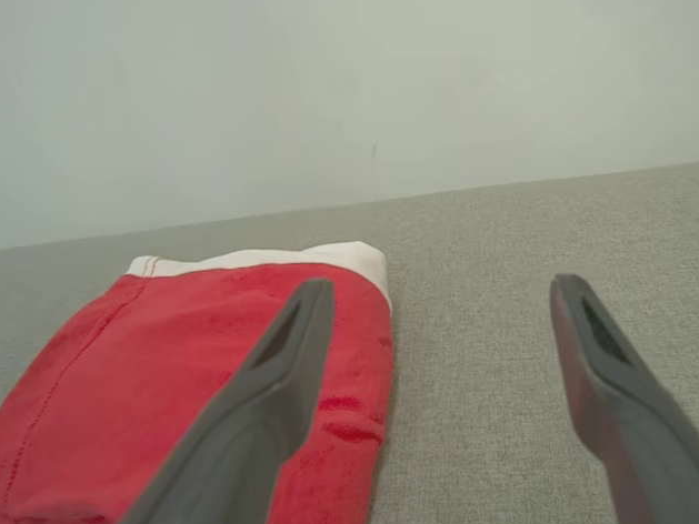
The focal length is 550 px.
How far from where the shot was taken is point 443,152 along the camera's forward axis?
2.078 ft

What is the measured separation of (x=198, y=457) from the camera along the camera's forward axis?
0.073 m

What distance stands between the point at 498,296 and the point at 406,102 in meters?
0.375

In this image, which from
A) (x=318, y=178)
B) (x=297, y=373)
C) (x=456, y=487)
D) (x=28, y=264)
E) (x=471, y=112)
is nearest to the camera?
(x=297, y=373)

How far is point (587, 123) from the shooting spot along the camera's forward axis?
576mm

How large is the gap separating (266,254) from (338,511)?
0.148 metres

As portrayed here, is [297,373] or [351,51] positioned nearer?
[297,373]

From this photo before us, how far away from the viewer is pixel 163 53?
0.665 meters

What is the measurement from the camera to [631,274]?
0.952 feet

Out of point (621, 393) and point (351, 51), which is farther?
point (351, 51)

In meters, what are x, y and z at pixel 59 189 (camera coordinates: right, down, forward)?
(-0.368, -0.094, 0.782)

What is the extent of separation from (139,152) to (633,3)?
1.959 feet

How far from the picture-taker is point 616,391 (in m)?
0.074

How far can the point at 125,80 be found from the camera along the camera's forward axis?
2.265ft

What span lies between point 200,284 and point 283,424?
0.222 metres

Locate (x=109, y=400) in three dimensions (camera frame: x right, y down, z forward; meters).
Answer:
(-0.100, 0.059, 0.250)

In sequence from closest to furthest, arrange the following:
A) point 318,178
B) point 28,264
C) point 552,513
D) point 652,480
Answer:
point 652,480 < point 552,513 < point 28,264 < point 318,178

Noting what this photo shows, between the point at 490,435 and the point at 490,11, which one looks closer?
the point at 490,435

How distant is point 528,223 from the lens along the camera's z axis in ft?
1.231

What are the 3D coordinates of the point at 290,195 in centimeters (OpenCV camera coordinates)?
(-7.0, -8.3, 70.7)

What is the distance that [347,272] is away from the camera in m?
0.281

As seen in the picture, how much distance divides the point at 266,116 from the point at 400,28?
0.188 m

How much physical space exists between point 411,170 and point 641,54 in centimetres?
28.5
